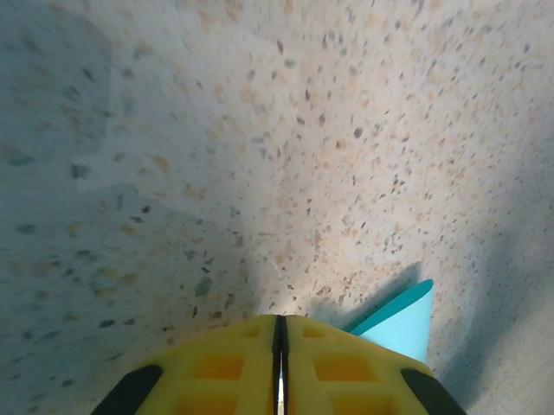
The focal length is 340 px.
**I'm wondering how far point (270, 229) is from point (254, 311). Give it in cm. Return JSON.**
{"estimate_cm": 2.5}

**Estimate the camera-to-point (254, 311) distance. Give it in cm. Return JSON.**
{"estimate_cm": 9.6}

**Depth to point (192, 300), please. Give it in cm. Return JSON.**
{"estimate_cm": 8.4}

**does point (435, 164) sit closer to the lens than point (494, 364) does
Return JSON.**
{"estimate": true}

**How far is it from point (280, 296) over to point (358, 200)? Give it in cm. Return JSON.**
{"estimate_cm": 4.0}

